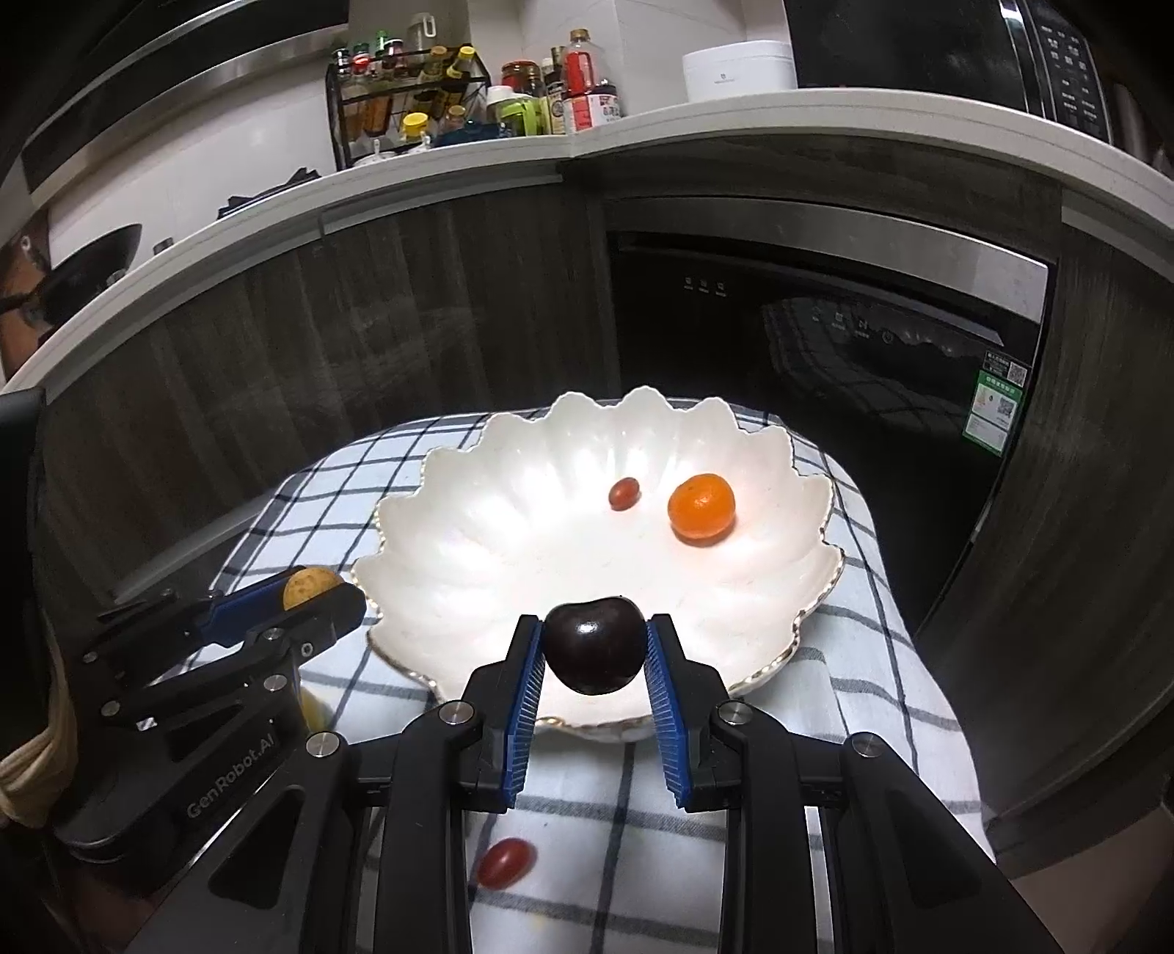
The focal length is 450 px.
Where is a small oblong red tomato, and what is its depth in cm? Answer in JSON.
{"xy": [511, 856], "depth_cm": 15.2}
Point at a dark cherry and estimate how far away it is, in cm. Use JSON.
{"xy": [593, 643], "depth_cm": 10.9}
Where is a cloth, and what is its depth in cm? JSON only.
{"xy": [625, 875], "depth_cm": 15.1}
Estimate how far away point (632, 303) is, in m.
0.641
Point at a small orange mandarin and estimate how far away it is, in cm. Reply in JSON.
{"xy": [703, 501], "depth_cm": 28.8}
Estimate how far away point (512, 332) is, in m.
0.657
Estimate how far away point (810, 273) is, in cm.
37.5
